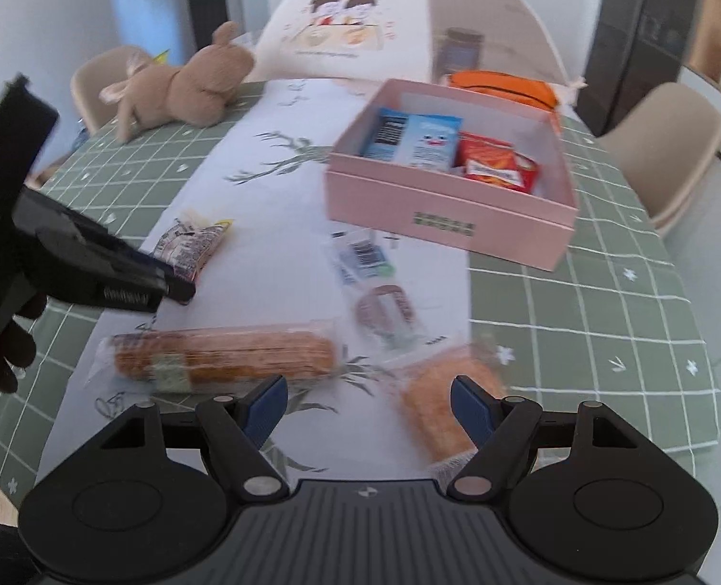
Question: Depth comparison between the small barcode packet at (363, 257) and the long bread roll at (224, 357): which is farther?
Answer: small barcode packet

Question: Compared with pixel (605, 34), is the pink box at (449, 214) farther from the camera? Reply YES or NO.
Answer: NO.

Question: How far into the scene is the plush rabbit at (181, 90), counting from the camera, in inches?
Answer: 15.6

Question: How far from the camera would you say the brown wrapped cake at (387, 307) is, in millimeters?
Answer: 248

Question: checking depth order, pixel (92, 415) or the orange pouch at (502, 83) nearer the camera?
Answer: pixel (92, 415)

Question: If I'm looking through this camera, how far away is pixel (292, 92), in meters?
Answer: 0.490

